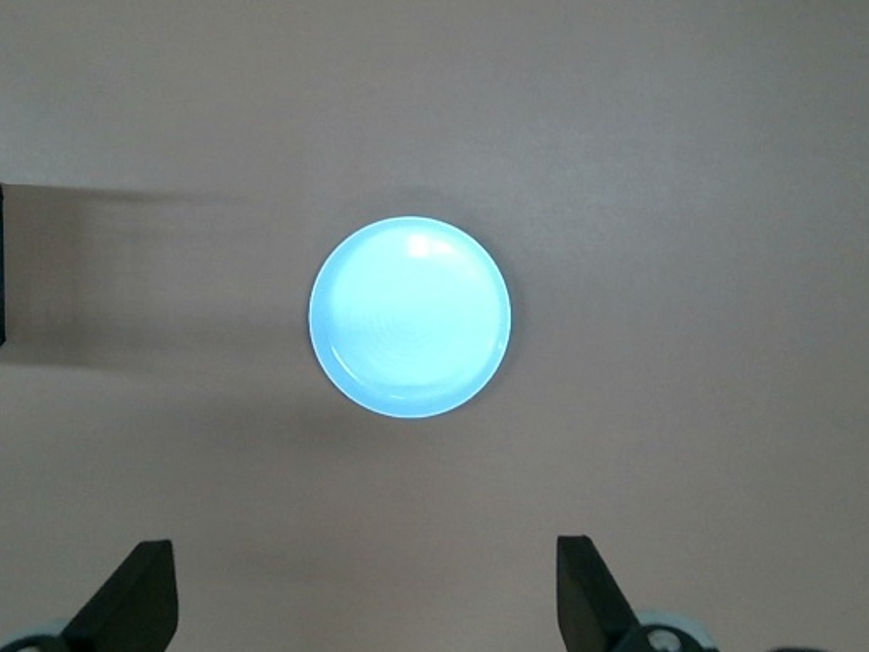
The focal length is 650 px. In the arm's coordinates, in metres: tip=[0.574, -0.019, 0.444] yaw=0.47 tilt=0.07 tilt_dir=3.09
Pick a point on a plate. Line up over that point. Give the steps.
Plate: at (409, 317)
Going straight down, the gripper lands at: (423, 340)
Gap right in the picture ~ -0.013 m
Gap up in the picture ~ 0.021 m
Picture right, in the arm's axes = (cos(yaw), sin(yaw)) = (cos(0.47), sin(0.47)) = (0.892, 0.453)
Picture up, in the arm's axes = (-sin(yaw), cos(yaw)) = (-0.453, 0.892)
Move = gap right * picture right + gap up * picture up = -0.013 * (0.892, 0.453) + 0.021 * (-0.453, 0.892) = (-0.021, 0.013) m
Goal = tip + move = (0.574, -0.019) + (-0.021, 0.013) = (0.553, -0.006) m
Length of the move = sqrt((-0.021)**2 + 0.013**2) = 0.025 m
Lined up already (within 0.02 m)? 0.025 >= 0.02, so no
